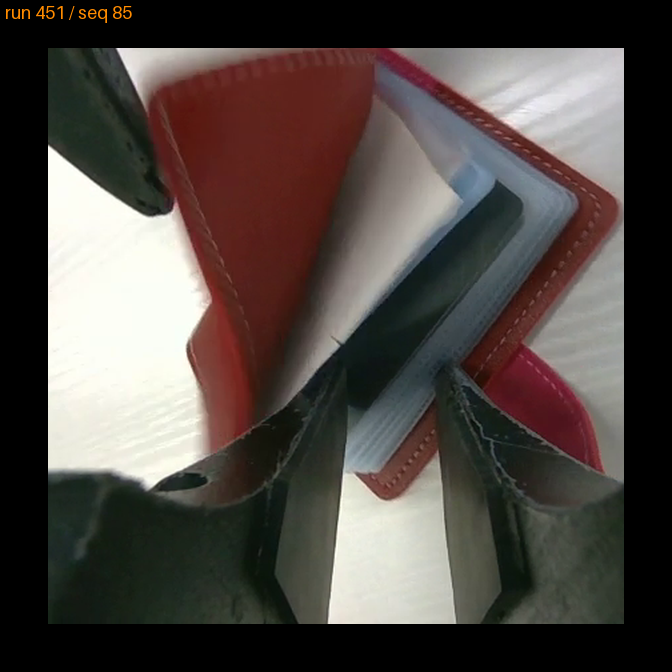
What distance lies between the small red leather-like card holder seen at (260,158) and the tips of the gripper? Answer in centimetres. 6.4 centimetres
